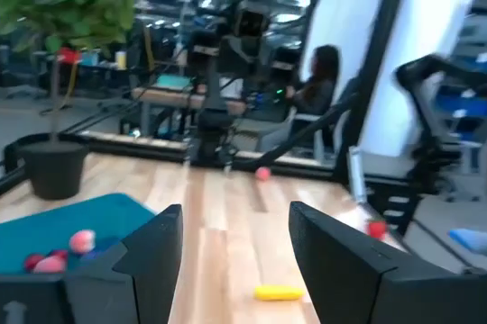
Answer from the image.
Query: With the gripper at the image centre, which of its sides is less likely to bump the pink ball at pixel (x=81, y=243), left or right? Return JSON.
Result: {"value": "right"}
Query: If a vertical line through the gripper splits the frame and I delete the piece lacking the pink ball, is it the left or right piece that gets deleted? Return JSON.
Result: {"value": "right"}
